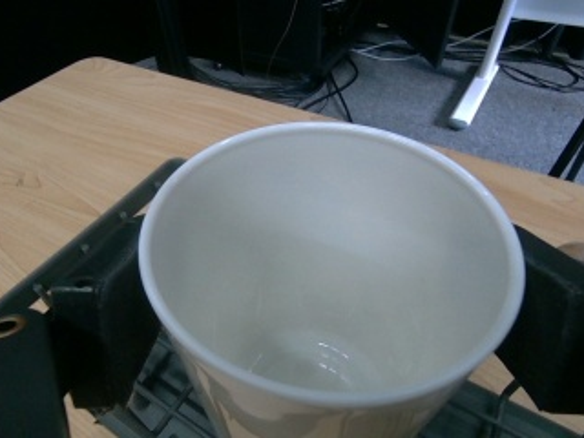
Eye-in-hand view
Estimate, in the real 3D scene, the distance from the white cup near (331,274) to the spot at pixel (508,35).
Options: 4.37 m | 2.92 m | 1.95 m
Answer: 1.95 m
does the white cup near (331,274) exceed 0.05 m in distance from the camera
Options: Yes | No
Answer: Yes
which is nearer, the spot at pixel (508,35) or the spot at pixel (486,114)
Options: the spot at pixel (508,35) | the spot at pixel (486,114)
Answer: the spot at pixel (486,114)
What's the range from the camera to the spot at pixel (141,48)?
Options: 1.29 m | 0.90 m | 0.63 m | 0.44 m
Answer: 1.29 m
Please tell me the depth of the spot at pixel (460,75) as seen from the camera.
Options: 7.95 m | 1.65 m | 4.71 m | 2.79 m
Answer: 1.65 m
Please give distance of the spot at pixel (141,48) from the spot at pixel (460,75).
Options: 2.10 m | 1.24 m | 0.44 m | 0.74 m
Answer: 1.24 m
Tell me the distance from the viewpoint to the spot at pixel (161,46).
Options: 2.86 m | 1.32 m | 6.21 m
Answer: 1.32 m
